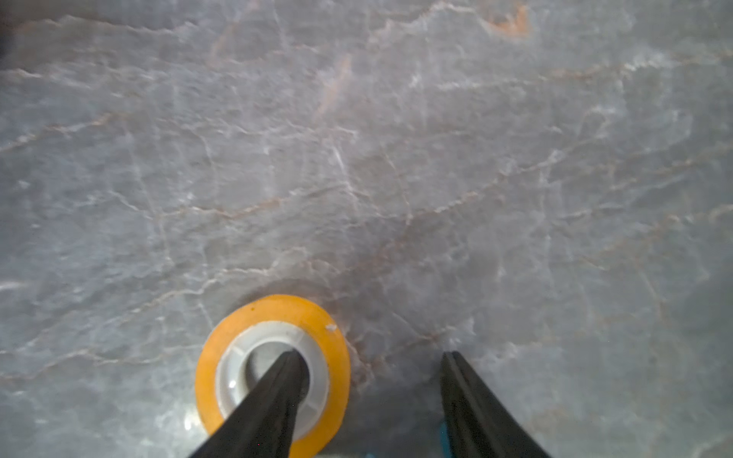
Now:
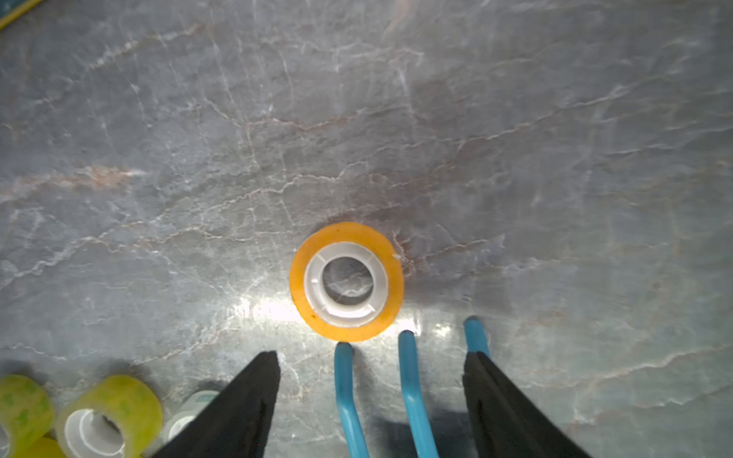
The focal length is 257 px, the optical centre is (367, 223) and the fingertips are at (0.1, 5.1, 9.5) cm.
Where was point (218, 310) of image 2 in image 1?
out of view
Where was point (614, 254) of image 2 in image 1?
[597, 328]
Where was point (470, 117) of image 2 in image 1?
[415, 191]
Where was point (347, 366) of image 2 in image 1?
out of view
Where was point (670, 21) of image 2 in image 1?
[584, 92]
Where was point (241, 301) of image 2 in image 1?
[139, 453]
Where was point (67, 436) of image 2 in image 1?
out of view
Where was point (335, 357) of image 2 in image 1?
out of view
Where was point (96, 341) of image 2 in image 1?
out of view
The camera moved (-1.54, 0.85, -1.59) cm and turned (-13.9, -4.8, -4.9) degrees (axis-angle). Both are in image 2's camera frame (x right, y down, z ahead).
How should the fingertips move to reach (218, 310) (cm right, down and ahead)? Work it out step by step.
In image 1: out of view, so can't triangulate
Estimated depth ≈ 13.6 cm
Right of the camera ≈ -7.9 cm
Down from the camera ≈ 4.3 cm
Offset = (right, down, depth) − fingertips = (-7.9, 4.3, 13.6) − (0.1, 5.1, 9.5) = (-8.0, -0.8, 4.1) cm
Would the fingertips close on that exact spot? no
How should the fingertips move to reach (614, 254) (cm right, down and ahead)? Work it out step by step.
In image 1: (597, 328)
Lens distortion: small, but non-square pixels can throw off triangulation
Estimated depth ≈ 11.5 cm
Right of the camera = (x − centre x) × depth ÷ focal length = (614 − 367) × 11.5 ÷ 257 = 11.1 cm
Down from the camera = (y − centre y) × depth ÷ focal length = (254 − 223) × 11.5 ÷ 257 = 1.4 cm
Offset = (right, down, depth) − fingertips = (11.1, 1.4, 11.5) − (0.1, 5.1, 9.5) = (11.0, -3.7, 2.0) cm
Would the fingertips close on that exact spot? no
